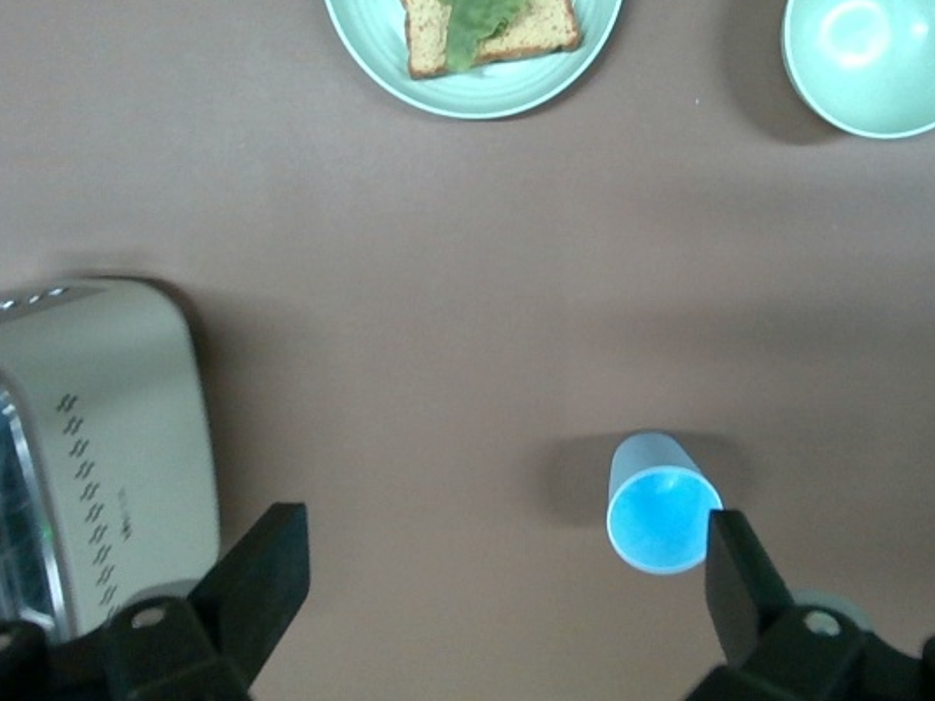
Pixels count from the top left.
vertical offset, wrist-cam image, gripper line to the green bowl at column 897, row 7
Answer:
0.223 m up
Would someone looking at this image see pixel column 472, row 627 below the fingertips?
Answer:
yes
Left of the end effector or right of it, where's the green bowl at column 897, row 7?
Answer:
right
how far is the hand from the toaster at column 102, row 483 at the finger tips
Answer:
0.341 m
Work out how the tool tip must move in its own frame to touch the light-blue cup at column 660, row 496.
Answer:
0.093 m right, 0.126 m down and 0.341 m forward
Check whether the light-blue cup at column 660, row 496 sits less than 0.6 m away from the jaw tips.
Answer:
yes
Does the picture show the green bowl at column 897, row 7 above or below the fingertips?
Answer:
above
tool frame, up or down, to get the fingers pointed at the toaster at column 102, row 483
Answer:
down
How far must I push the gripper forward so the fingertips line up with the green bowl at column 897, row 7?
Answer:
0.300 m
